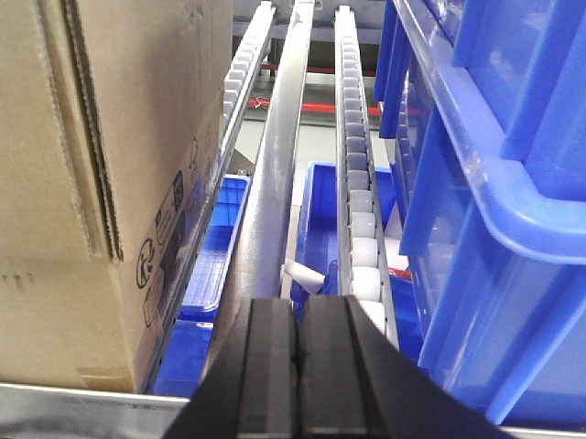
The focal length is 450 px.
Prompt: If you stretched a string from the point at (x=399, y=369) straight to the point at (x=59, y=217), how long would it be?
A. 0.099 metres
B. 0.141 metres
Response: B. 0.141 metres

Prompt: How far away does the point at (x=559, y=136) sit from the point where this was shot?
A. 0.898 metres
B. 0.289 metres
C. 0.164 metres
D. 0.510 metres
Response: C. 0.164 metres

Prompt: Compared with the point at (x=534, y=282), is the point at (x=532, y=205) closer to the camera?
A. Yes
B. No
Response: A. Yes

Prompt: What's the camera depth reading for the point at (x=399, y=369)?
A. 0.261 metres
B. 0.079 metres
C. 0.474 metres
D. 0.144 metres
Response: B. 0.079 metres

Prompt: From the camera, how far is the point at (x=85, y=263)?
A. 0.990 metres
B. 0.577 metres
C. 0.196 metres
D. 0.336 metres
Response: C. 0.196 metres

